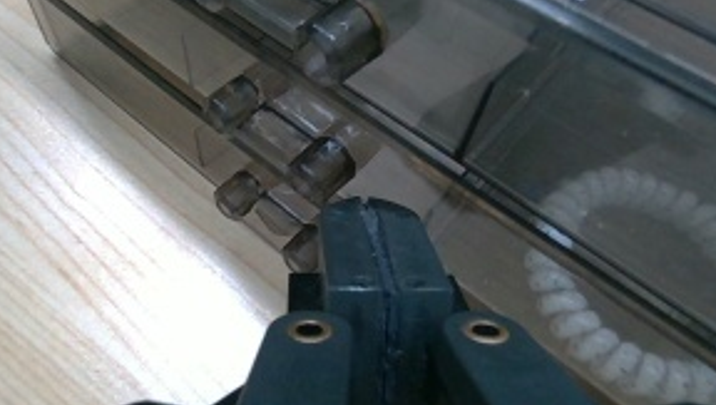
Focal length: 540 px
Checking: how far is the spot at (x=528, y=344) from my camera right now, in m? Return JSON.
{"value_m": 0.068}

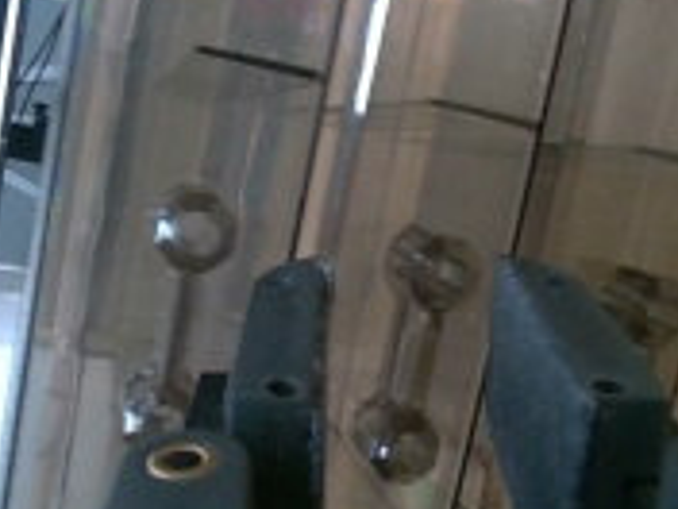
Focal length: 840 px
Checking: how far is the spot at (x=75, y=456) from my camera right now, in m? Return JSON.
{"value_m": 0.110}

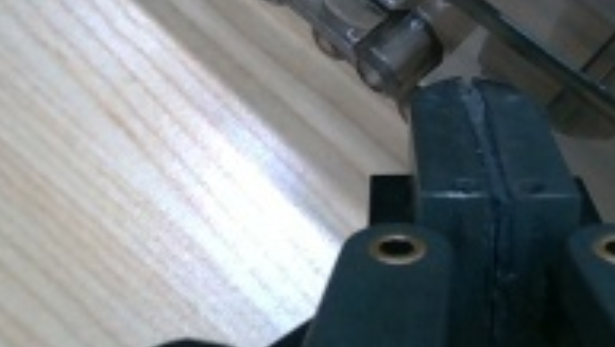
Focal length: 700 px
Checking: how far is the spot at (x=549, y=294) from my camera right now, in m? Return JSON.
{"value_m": 0.075}

